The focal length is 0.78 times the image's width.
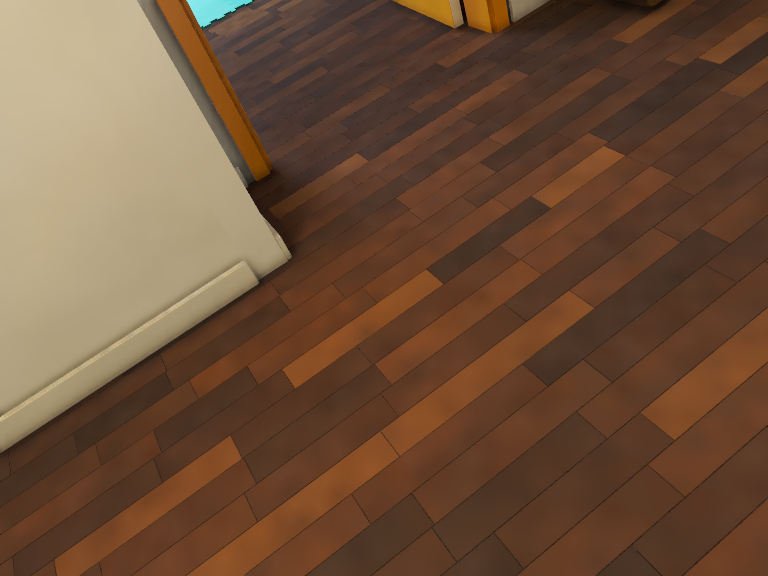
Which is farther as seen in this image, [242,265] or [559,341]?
[242,265]

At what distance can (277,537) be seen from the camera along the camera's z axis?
935 millimetres

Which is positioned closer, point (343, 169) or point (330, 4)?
point (343, 169)

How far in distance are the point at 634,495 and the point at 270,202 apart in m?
1.10

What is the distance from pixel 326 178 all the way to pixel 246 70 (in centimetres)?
87.3

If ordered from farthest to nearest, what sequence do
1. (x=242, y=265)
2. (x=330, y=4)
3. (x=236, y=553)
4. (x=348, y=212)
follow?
(x=330, y=4) → (x=348, y=212) → (x=242, y=265) → (x=236, y=553)

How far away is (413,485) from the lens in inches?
36.48

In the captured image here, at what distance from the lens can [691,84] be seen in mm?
1381

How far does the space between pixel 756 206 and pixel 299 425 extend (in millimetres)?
908

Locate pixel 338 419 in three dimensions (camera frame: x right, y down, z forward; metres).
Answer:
(-0.079, 0.228, 1.049)

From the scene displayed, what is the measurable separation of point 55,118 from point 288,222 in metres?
0.59

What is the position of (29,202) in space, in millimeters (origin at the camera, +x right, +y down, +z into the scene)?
(-606, -146, 1035)

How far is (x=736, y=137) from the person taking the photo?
1.22m

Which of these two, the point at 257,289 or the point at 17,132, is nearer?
the point at 17,132

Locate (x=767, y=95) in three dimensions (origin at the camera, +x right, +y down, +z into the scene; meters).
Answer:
(0.811, -0.407, 1.281)

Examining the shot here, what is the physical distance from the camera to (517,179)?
1337 mm

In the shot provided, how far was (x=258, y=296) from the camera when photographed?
1.33 meters

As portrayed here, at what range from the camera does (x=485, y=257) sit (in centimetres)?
120.6

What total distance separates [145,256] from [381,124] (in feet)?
2.50

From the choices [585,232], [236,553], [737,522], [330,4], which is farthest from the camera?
[330,4]

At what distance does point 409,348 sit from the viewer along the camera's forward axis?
3.635 feet

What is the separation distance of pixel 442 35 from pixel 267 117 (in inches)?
24.01

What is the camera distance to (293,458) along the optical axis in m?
1.02
